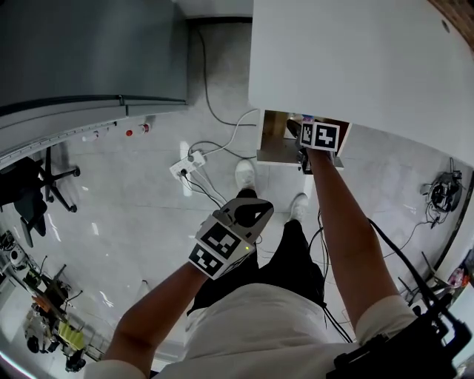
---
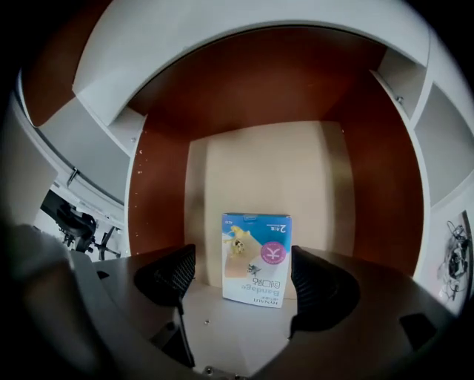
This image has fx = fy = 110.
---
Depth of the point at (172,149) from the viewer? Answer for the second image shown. 0.164 meters.
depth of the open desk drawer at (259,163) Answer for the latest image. 0.174 meters.
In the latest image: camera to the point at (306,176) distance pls 0.152 meters.
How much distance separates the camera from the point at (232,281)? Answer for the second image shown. 0.146 meters.
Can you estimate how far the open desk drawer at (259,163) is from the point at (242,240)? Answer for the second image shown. 0.118 meters.
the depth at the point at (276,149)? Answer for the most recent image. 0.169 meters.
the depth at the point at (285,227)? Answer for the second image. 0.134 meters.
